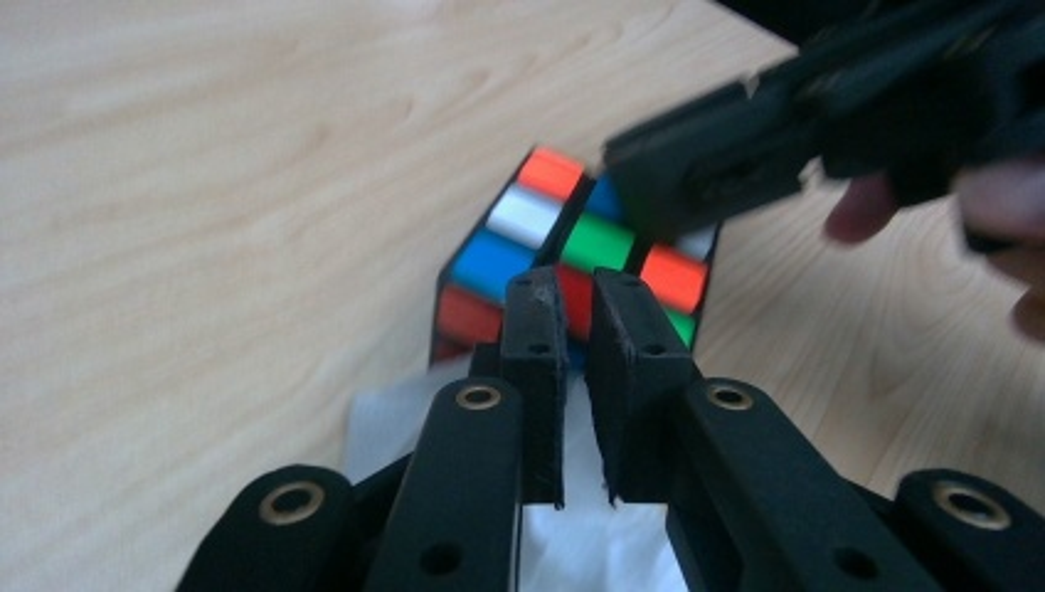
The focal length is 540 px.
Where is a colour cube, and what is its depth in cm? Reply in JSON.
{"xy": [553, 223], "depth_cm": 12.9}
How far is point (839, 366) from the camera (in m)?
0.195
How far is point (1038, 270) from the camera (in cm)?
12.4
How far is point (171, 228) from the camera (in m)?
0.176
